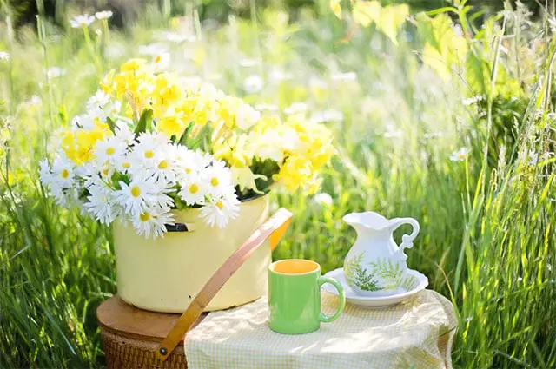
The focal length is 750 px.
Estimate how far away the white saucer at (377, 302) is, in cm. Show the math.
Edge pixels: (322, 286), (425, 288)
Actual size ≈ 23.3 cm
Size in the image = sqrt((425 - 322)^2 + (288 - 286)^2) = 103 px
Depth = focal length * actual size / size in the image = 750 * 23.3 / 103 = 169.7 cm
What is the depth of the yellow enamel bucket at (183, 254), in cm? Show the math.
Edge pixels: (116, 277), (271, 250)
Actual size ≈ 35.1 cm
Size in the image = sqrt((271 - 116)^2 + (277 - 250)^2) = 157 px
Depth = focal length * actual size / size in the image = 750 * 35.1 / 157 = 167.7 cm
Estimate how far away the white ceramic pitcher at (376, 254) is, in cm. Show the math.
Edge pixels: (375, 212), (375, 296)
Actual size ≈ 18.7 cm
Size in the image = 296 - 212 = 84 px
Depth = focal length * actual size / size in the image = 750 * 18.7 / 84 = 167.0 cm
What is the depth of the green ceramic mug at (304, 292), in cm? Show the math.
Edge pixels: (267, 297), (345, 297)
Actual size ≈ 16.1 cm
Size in the image = 345 - 267 = 78 px
Depth = focal length * actual size / size in the image = 750 * 16.1 / 78 = 154.8 cm
